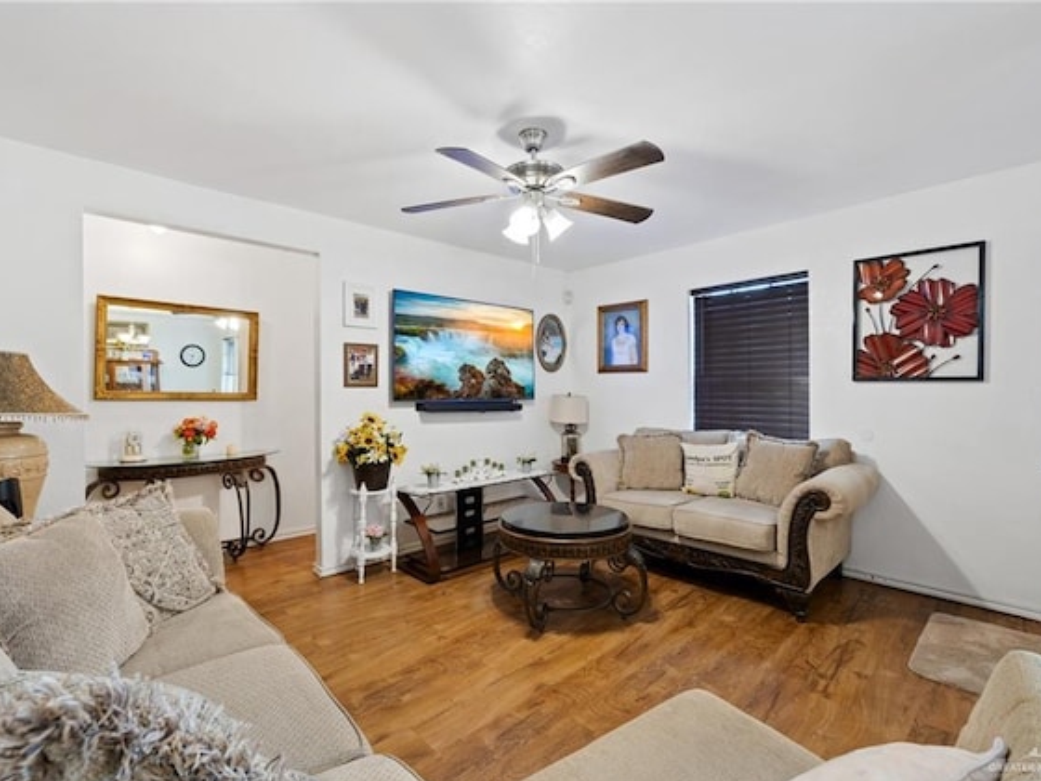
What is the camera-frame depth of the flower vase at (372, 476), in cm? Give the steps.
Opposite edges: (353, 474), (391, 474)
Actual size parallel to the image plane ≈ 25.5 cm
Size in the image = 391 − 353 = 38 px
Focal length ≈ 530 px
Distance from the camera = focal length × actual size ÷ size in the image = 530 × 25.5 ÷ 38 = 355.7 cm
